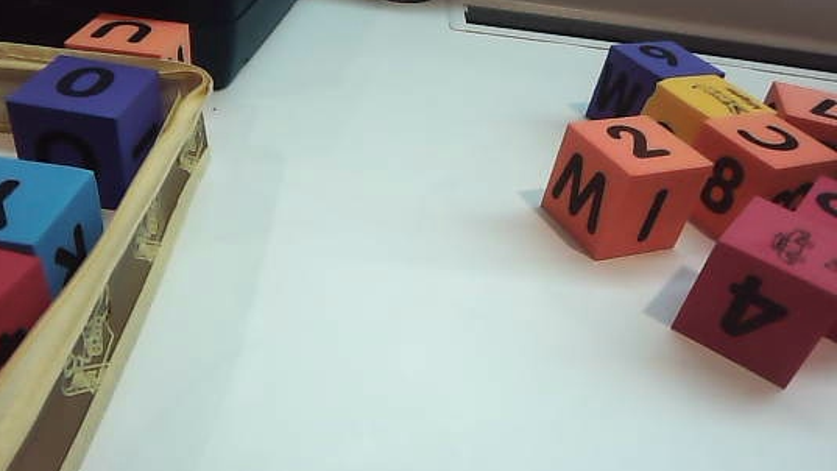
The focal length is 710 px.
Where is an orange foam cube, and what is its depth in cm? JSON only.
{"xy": [125, 35], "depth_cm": 37.8}
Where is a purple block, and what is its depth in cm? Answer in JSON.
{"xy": [635, 69], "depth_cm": 43.8}
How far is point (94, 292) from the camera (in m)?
0.229
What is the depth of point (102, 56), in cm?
35.7
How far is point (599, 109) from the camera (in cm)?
47.1
